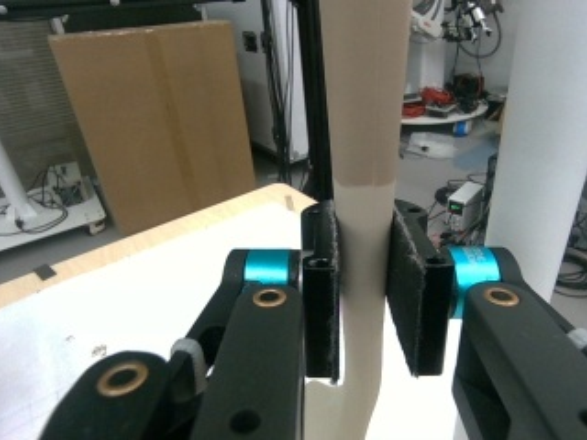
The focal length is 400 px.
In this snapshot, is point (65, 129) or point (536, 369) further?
point (65, 129)

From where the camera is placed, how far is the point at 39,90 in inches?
87.48

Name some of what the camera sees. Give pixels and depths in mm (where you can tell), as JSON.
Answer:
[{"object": "white pole", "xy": [562, 129]}, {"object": "handle", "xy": [362, 184], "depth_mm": 86}]

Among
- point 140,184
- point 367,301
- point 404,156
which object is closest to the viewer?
point 367,301

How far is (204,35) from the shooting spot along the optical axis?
6.034 feet

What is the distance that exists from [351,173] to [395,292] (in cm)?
3.0

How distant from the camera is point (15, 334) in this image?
50.6 centimetres

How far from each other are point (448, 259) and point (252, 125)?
250.6 cm

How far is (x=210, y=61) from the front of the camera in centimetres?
188.9

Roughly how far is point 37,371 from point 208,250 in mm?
256

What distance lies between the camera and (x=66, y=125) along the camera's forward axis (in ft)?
7.69

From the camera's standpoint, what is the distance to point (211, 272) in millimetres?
573

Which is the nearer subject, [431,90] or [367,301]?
[367,301]

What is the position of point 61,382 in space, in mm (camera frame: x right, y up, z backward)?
(-242, -170, -432)

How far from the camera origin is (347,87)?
75mm

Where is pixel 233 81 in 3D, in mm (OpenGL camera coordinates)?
(-287, 678, -1971)

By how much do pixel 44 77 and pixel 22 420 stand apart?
7.602 feet

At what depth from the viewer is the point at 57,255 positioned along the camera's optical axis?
189.4 cm
